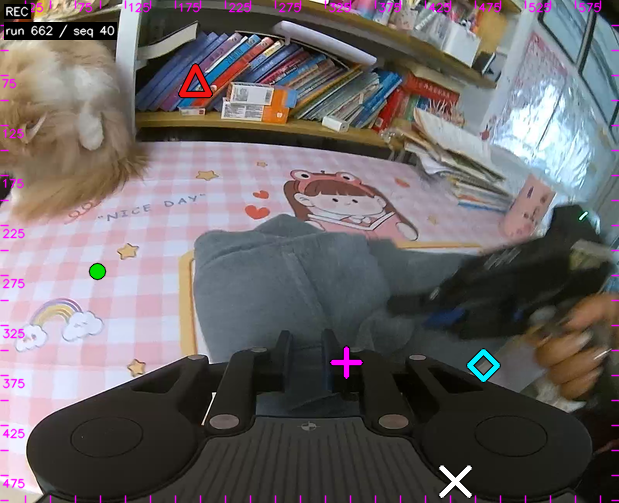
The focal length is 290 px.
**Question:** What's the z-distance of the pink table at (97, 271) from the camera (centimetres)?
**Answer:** It's about 23.9cm away.

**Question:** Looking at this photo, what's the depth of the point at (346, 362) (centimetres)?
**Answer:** I'd estimate 9.8cm.

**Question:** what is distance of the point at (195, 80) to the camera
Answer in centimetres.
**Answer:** Roughly 49.1cm.

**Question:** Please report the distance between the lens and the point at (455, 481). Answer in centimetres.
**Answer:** Approximately 3.7cm.

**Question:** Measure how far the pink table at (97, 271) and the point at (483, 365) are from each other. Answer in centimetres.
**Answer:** approx 43.3cm

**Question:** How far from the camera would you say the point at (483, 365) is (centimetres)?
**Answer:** That's 27.3cm.

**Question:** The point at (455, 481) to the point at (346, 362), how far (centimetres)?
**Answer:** My estimate is 6.3cm.

